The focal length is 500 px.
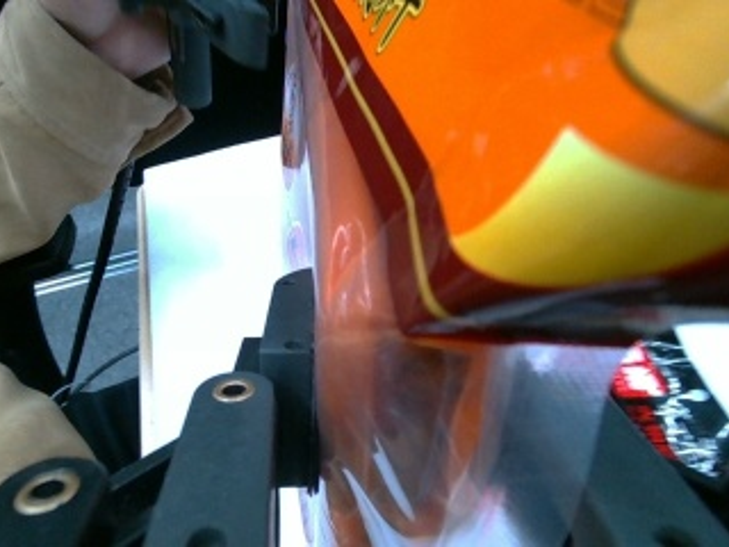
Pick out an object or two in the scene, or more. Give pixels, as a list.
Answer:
- bag [529,137]

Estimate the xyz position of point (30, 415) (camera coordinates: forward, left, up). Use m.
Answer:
(0.307, 0.219, -0.093)

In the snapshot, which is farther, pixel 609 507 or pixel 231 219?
pixel 231 219

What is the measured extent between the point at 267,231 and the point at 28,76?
21.3 centimetres

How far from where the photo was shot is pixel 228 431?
0.204ft

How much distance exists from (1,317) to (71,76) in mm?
283

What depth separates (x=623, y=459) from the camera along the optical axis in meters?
0.064

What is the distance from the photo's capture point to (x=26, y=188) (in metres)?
0.318

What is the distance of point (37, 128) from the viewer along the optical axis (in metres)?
0.295

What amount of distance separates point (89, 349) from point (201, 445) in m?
1.301

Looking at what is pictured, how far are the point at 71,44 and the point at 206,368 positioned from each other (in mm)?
218

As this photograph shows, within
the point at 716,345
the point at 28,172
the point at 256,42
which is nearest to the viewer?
the point at 256,42

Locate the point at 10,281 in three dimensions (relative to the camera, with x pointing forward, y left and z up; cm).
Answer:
(40.6, 30.8, -0.7)

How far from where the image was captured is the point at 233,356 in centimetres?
34.9

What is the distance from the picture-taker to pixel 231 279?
1.315 feet

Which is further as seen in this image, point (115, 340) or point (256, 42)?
point (115, 340)

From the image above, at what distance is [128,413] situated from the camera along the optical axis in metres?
0.399

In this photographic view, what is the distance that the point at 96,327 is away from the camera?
121.8 cm
